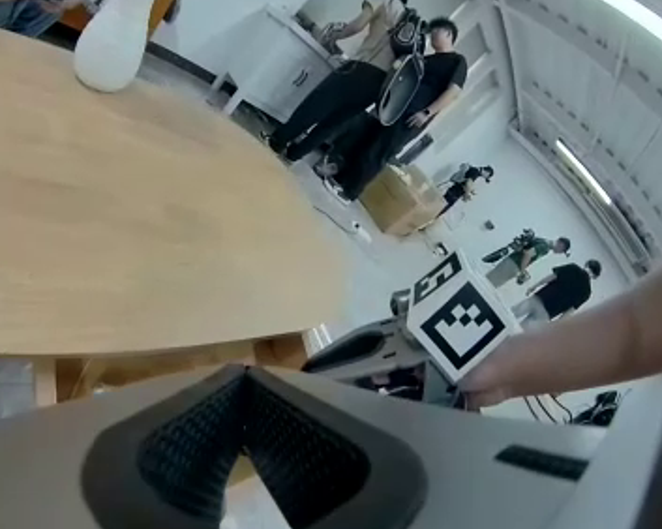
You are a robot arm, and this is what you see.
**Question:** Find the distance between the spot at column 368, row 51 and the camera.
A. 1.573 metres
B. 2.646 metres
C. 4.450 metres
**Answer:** A. 1.573 metres

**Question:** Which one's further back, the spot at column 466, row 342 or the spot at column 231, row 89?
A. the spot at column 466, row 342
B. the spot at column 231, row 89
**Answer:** B. the spot at column 231, row 89

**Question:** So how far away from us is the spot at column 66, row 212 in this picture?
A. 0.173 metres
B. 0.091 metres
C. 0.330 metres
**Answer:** A. 0.173 metres

